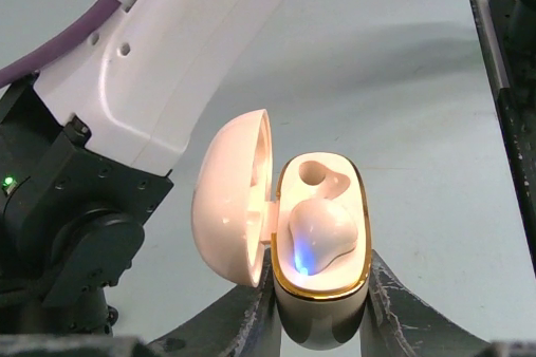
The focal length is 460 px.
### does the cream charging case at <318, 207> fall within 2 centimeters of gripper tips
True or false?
False

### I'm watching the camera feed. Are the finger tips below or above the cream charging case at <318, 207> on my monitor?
Below

